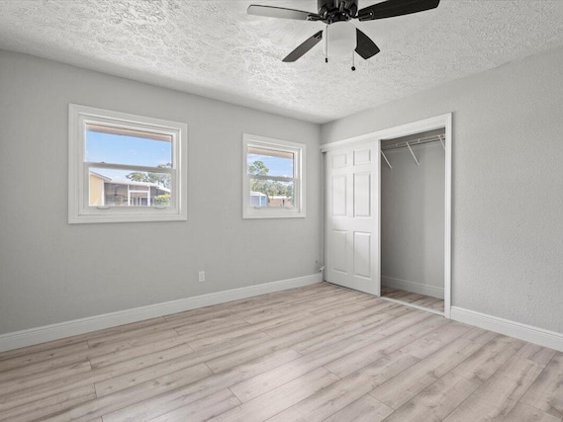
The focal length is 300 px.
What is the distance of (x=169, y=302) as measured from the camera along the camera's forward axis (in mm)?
3531

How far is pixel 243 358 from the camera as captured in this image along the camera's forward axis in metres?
2.50

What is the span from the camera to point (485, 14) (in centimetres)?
215

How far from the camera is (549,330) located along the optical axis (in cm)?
264

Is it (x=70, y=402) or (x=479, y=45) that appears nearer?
(x=70, y=402)

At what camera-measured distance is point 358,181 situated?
4.43 metres

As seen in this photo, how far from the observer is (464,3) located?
2042 mm

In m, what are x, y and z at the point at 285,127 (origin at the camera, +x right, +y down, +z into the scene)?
(0.06, -1.26, 4.59)

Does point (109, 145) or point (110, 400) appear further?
point (109, 145)

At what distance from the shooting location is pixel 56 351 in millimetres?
2662

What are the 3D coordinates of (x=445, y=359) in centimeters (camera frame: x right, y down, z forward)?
(133, 120, 244)

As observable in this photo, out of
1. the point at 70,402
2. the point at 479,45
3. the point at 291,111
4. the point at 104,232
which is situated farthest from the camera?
the point at 291,111

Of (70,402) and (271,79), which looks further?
(271,79)

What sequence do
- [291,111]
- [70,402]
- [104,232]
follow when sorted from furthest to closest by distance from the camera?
[291,111] > [104,232] > [70,402]

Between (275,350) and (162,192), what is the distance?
218 cm

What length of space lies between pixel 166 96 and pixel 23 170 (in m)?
1.58

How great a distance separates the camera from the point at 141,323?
3267 mm

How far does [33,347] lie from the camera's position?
8.96ft

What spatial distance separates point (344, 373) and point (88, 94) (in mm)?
3456

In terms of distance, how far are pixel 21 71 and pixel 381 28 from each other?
10.2 feet

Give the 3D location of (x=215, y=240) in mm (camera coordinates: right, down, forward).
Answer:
(-844, 377, 3898)

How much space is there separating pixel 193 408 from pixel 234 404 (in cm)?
25

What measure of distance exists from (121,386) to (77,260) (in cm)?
144
